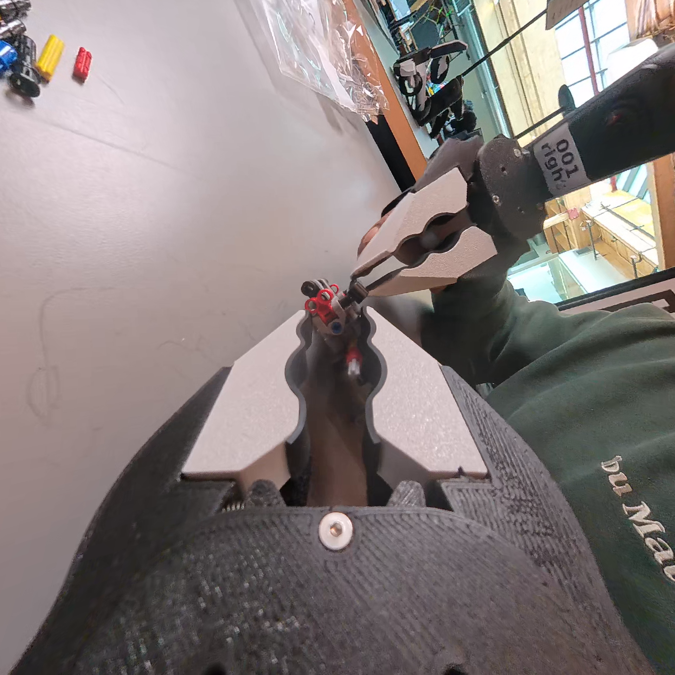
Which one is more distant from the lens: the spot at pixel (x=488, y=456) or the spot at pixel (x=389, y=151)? the spot at pixel (x=389, y=151)
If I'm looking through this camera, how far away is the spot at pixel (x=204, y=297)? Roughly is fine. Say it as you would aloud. five inches
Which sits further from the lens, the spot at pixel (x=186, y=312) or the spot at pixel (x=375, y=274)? the spot at pixel (x=375, y=274)
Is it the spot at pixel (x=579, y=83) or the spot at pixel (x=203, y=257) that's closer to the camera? the spot at pixel (x=203, y=257)
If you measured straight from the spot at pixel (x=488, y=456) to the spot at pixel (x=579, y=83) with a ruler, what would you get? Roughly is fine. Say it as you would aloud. two hundred fifty-five inches
